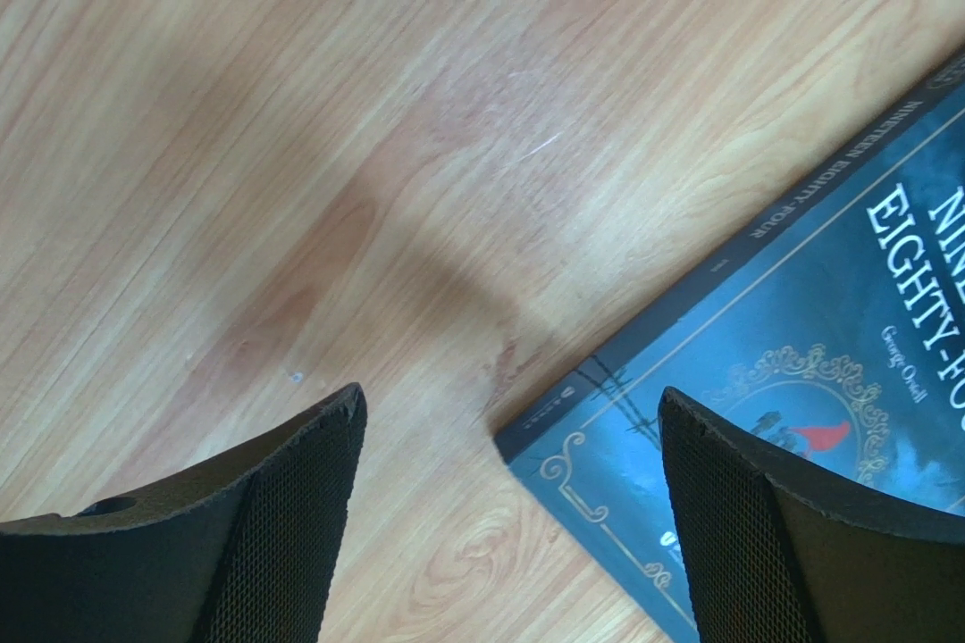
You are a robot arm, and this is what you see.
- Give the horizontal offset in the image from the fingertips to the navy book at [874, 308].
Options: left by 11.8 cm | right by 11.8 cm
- right by 11.8 cm
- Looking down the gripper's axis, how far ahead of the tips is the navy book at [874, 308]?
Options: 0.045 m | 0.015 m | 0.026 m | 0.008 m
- 0.045 m
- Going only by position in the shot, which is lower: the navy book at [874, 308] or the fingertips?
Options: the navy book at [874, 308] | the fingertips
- the fingertips
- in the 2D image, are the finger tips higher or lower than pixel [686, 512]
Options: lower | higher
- higher
